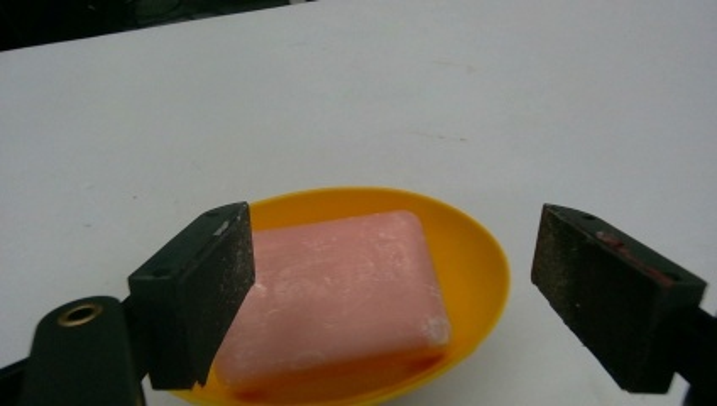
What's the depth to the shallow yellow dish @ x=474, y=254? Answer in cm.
13.8 cm
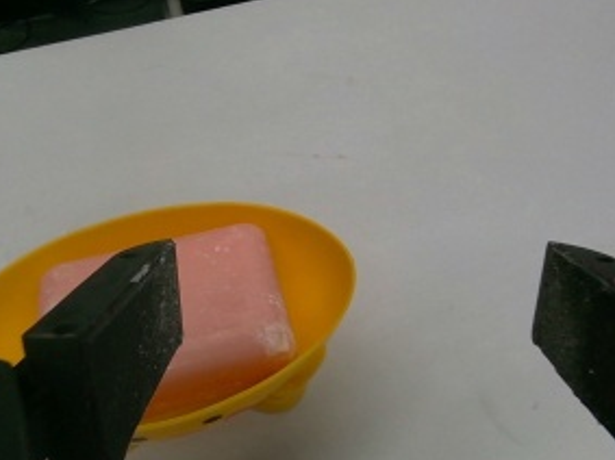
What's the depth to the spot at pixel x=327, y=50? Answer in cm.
32.4 cm
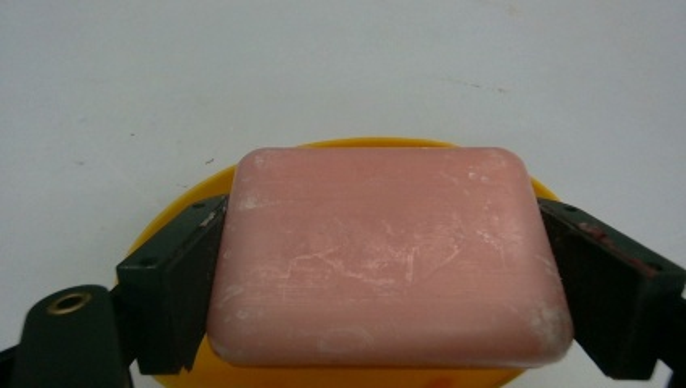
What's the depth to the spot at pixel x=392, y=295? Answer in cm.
6.9 cm
